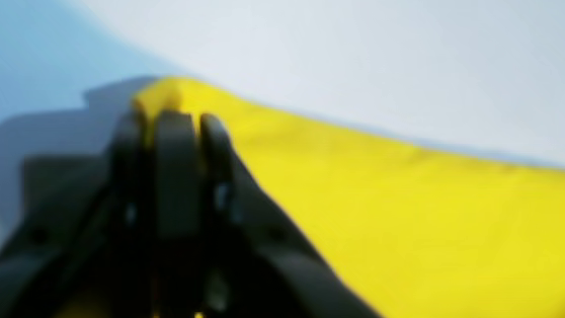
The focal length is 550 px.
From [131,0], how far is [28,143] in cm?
3.8

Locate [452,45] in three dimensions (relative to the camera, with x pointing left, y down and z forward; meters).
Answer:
(-0.040, -0.028, 0.148)

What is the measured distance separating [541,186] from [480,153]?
2.0cm

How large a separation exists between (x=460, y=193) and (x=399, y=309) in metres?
0.033

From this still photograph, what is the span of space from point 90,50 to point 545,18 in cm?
11.5

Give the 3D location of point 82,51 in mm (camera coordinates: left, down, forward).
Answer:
(43, -23, 113)

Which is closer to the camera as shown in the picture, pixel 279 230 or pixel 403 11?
pixel 279 230

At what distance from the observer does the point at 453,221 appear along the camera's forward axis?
0.498ft

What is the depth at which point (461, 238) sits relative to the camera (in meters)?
0.153

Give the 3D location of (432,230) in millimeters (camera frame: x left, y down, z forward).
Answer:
(-37, 18, 150)

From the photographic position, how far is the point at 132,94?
0.390 feet

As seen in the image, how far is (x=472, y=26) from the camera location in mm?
150

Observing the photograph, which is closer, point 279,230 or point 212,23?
point 279,230

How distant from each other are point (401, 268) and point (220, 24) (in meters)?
0.076

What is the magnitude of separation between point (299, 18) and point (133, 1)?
0.127 ft

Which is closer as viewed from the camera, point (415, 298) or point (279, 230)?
point (279, 230)

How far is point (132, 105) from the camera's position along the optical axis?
119 millimetres

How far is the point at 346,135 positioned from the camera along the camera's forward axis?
0.140 metres

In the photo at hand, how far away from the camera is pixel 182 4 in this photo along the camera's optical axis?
0.120 meters

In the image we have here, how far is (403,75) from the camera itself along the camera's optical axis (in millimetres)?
145

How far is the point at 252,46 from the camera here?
12.9 centimetres
